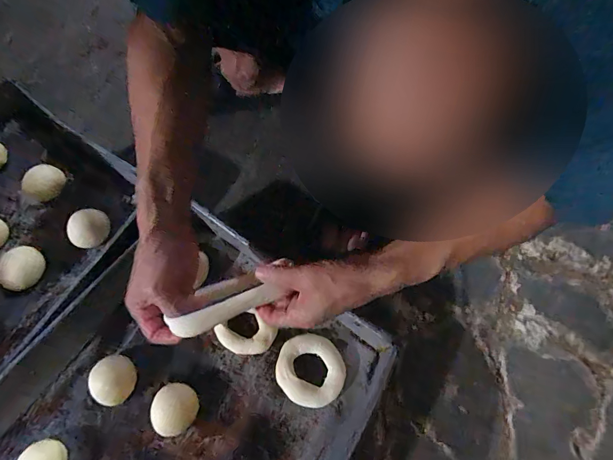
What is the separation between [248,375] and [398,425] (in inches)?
8.06

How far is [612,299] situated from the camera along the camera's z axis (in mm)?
582

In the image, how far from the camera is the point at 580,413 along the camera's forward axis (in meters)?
0.511

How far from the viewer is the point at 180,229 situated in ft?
1.291

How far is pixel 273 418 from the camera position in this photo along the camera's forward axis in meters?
0.487

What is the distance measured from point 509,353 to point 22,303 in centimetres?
68.6

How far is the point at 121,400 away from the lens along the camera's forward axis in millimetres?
478

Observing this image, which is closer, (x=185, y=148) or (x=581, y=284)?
(x=185, y=148)

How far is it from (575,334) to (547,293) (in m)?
0.065

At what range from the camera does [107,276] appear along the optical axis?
0.497 meters

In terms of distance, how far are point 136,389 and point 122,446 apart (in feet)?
0.215

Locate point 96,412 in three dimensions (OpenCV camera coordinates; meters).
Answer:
(-0.265, 0.231, 0.484)

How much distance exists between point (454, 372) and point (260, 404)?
0.868ft

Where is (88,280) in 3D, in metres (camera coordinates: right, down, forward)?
(-0.280, 0.065, 0.491)

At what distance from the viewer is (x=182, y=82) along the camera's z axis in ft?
1.321

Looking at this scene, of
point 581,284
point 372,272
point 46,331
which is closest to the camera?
point 372,272

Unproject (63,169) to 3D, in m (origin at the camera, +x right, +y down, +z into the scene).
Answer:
(-0.394, -0.098, 0.620)

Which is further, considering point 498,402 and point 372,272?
point 498,402

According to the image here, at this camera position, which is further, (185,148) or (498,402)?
(498,402)

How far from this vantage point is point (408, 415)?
0.498 metres

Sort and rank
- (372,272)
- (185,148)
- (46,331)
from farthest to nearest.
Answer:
1. (46,331)
2. (185,148)
3. (372,272)

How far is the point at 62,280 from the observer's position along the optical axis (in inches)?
21.56

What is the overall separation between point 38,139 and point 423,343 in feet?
2.239
